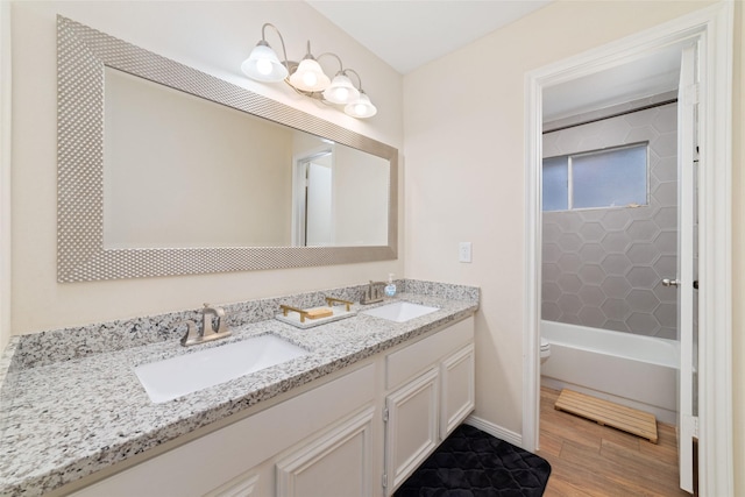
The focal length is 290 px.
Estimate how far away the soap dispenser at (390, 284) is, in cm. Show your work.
Endpoints: (391, 273), (391, 297)
Physical size ~ 15.5 cm
Size in pixels = 297 - 273 = 24 px
Depth = focal length * physical size / size in pixels = 290 * 15.5 / 24 = 187.3 cm
